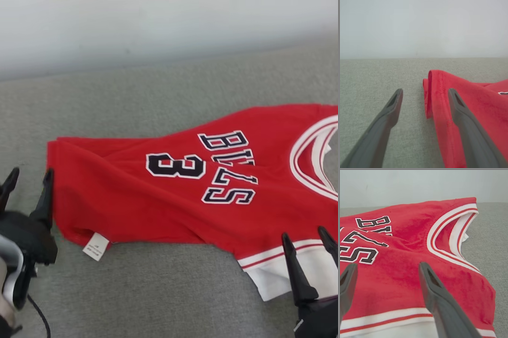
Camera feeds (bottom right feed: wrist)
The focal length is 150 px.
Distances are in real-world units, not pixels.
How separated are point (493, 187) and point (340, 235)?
0.55m

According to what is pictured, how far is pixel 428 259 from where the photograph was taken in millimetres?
192

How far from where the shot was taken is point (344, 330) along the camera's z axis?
0.14 metres

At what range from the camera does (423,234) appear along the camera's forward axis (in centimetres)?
24.7

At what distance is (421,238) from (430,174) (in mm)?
369

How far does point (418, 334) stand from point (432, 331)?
0.042ft

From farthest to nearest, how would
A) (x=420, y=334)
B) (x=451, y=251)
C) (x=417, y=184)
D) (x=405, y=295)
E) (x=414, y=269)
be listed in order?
(x=417, y=184) > (x=451, y=251) > (x=414, y=269) > (x=405, y=295) > (x=420, y=334)

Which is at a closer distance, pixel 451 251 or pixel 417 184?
pixel 451 251

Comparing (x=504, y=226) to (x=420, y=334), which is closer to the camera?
(x=420, y=334)

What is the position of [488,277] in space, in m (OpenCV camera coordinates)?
(0.086, 0.032, 0.223)

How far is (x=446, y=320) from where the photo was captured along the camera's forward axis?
71mm

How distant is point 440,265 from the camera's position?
0.19 m

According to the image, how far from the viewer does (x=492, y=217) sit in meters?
0.37

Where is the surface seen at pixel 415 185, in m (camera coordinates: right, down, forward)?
(-0.031, -0.234, 0.540)

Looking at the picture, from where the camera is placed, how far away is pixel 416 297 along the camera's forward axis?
0.526 feet

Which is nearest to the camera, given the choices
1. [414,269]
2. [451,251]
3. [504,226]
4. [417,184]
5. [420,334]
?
[420,334]

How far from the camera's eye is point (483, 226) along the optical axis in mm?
329

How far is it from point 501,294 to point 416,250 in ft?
0.40

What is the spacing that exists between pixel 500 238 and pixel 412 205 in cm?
16.6

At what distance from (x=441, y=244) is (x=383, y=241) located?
0.09 metres

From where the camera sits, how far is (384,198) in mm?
549

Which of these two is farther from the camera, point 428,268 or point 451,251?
point 451,251

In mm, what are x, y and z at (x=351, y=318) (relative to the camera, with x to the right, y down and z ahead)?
(-74, 66, 142)
